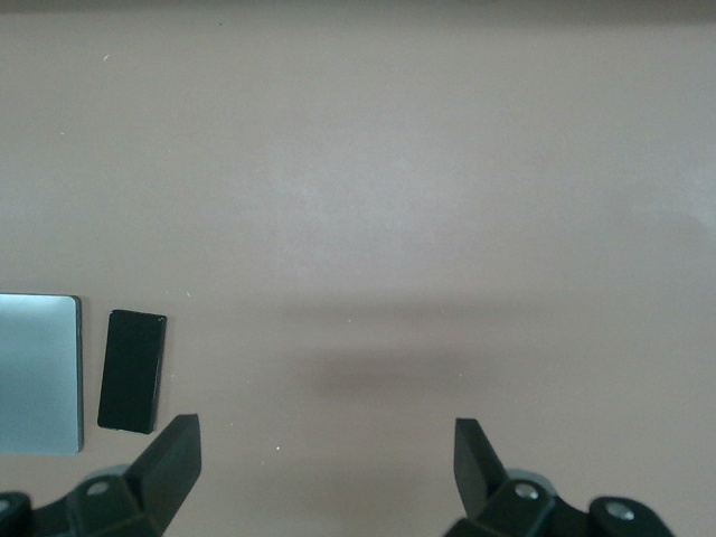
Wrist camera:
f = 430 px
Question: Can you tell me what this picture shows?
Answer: It shows a mostly bare, greyish-beige surface with a couple of flat rectangular objects at the left and dark gripper parts along the bottom edge.

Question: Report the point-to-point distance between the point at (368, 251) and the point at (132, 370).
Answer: 34 centimetres

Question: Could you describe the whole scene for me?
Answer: A smooth, slightly shiny greyish-beige surface fills most of the view, with soft reflections and a few tiny specks on it. At the left lie a pale blue-grey slab, cut off by the edge of the photo, and a slim black rectangular object. Black gripper parts with metal screws reach in from the bottom corners.

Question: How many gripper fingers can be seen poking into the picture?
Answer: There are two gripper fingers in view.

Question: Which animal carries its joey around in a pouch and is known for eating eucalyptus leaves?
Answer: The koala.

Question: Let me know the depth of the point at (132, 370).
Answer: 56 centimetres

